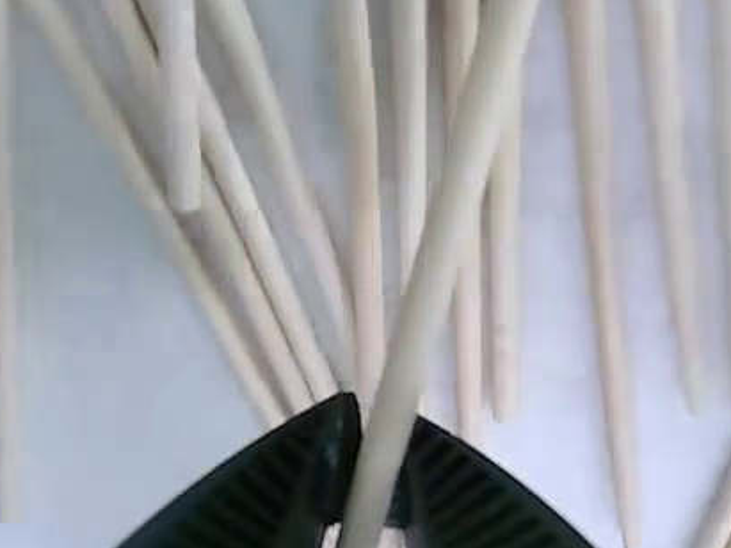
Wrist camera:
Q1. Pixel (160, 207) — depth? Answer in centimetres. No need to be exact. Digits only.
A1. 16

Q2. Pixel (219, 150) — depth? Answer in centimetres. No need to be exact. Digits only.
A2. 15

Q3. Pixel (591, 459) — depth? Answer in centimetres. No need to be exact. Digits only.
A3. 18

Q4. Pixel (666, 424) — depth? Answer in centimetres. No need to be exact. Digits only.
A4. 18

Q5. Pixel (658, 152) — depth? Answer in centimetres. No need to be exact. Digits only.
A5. 14

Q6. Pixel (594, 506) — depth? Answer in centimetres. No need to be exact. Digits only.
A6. 19

